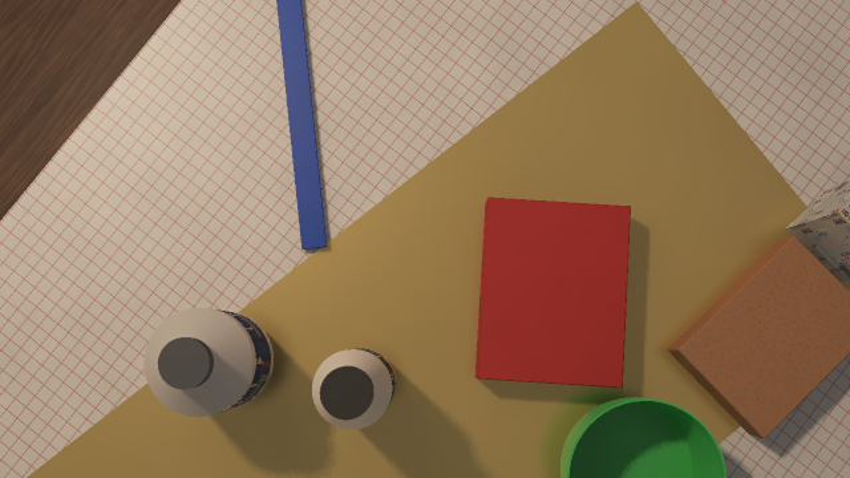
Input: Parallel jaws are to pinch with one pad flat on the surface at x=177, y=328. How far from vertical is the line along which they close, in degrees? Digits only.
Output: 53
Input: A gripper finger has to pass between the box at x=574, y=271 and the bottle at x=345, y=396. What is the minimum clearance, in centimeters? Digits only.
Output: 5.6
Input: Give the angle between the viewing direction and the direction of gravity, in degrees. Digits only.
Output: 5
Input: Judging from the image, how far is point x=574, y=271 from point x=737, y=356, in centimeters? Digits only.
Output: 12.3
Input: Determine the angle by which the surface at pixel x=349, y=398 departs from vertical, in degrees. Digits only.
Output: 90
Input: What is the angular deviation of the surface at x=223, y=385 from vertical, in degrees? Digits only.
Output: 37
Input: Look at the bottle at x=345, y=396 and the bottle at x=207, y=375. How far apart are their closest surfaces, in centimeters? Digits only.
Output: 3.9
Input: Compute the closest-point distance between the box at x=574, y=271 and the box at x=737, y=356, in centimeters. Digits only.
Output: 3.6
